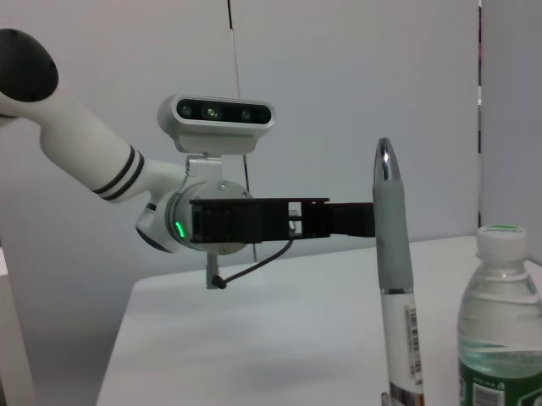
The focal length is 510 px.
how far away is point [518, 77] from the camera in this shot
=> about 29.6 inches
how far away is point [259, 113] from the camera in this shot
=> about 17.0 inches
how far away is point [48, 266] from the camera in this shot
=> about 33.4 inches
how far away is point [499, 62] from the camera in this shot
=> about 31.3 inches
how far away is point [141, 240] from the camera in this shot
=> about 33.8 inches
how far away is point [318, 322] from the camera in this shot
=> about 24.9 inches
